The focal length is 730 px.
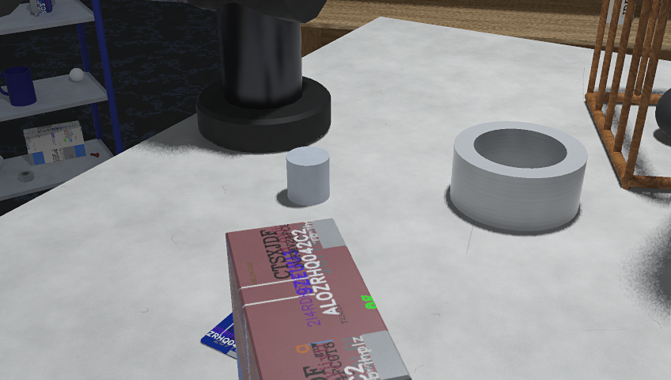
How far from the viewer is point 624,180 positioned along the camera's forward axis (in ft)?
2.093

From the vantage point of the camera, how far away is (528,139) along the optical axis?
64.0cm

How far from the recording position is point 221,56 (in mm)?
716

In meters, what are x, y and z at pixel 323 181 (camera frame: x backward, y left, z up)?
(-0.613, 0.010, 0.007)

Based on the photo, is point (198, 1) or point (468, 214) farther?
point (198, 1)

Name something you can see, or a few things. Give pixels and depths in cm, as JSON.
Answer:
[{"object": "cylinder", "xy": [308, 176], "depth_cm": 60.4}]

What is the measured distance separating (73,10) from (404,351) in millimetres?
1935

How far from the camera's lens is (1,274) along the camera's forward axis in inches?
20.98

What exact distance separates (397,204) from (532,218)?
0.369 feet

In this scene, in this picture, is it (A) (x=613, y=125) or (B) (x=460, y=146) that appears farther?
(A) (x=613, y=125)

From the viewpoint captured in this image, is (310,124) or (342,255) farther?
(310,124)

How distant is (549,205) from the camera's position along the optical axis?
1.878 ft

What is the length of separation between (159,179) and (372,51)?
41.6cm

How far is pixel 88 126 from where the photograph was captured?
2594mm

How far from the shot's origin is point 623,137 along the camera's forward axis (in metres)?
0.671

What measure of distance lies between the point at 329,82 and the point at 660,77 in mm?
403

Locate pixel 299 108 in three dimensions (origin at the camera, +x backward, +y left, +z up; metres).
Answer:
(-0.713, 0.035, 0.079)

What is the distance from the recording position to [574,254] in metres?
0.552
